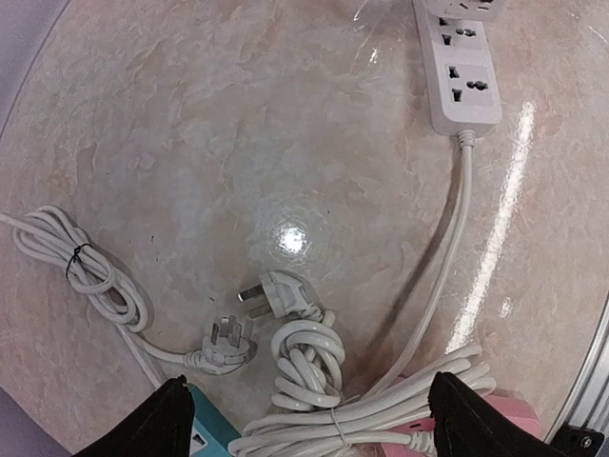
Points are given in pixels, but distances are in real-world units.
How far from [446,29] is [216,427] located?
36.3 cm

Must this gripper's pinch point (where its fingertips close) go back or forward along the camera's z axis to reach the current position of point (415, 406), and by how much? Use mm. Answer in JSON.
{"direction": "forward", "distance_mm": 77}

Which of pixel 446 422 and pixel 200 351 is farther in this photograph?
pixel 200 351

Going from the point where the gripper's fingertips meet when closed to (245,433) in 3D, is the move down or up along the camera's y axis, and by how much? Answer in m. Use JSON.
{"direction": "down", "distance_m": 0.083}

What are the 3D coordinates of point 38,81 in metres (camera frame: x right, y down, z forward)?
(-0.337, -0.186, 0.301)

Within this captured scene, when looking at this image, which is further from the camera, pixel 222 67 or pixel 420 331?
pixel 222 67

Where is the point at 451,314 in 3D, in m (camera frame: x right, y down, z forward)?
(0.110, 0.065, 0.233)

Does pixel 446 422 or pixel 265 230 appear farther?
pixel 265 230

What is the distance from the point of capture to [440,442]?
0.270 ft

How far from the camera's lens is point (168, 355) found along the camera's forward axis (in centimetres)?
25.4

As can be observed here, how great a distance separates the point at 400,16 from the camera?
0.252 meters

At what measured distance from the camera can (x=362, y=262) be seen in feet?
0.801

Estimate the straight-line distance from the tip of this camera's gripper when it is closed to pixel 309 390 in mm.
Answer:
105

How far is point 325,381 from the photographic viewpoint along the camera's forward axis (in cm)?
19.7

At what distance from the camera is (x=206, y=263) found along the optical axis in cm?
25.8

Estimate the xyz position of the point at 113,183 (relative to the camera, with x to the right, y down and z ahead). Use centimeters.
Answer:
(-17.7, -4.2, 27.4)

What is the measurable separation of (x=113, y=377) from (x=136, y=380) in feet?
0.093

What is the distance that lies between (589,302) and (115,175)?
44.3 centimetres

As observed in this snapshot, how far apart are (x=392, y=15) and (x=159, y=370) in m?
0.376

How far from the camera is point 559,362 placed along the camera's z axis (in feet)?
0.712

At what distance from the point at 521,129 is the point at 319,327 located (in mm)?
228

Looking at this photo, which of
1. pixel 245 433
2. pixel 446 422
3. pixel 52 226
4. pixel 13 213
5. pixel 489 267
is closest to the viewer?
pixel 446 422

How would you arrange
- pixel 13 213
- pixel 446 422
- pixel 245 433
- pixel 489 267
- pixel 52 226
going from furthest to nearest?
pixel 13 213 > pixel 52 226 > pixel 489 267 > pixel 245 433 > pixel 446 422

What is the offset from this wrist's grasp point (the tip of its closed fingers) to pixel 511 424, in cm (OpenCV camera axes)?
(4.7, -0.5, -3.5)

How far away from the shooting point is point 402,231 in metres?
0.242

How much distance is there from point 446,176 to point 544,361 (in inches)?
7.10

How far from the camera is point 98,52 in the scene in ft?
0.950
